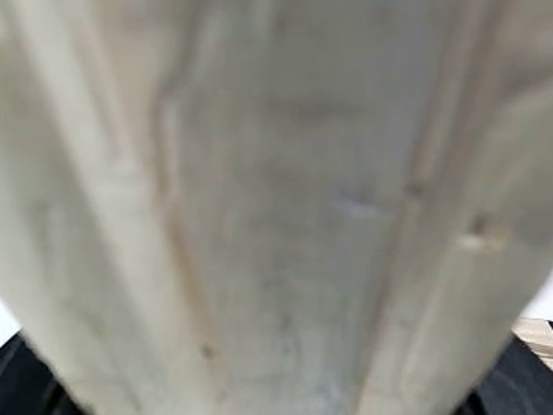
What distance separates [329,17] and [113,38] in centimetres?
1.6

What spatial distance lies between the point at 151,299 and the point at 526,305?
0.040m

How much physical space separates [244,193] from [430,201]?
0.017 meters

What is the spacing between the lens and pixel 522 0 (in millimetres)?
33

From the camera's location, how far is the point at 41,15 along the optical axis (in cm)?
3.3

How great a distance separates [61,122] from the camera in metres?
0.037

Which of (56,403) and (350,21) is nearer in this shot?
(350,21)

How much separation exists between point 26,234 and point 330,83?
31 mm

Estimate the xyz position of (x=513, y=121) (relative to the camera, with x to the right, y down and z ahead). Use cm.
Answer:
(1.9, -0.7, 3.7)

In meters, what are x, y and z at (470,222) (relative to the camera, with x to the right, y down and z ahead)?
(0.018, 0.001, 0.042)

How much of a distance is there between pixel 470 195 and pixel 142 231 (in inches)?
1.17

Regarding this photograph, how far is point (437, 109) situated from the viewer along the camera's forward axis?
37 mm

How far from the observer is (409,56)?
0.115 feet

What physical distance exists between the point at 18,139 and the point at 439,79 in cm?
3.4

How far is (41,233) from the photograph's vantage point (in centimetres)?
4.2

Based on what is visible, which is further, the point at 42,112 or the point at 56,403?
the point at 56,403

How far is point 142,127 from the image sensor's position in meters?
0.037

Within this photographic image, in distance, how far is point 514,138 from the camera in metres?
0.037

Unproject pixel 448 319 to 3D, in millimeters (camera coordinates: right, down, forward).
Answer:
(19, 12, 49)

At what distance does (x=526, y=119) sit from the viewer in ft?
0.120
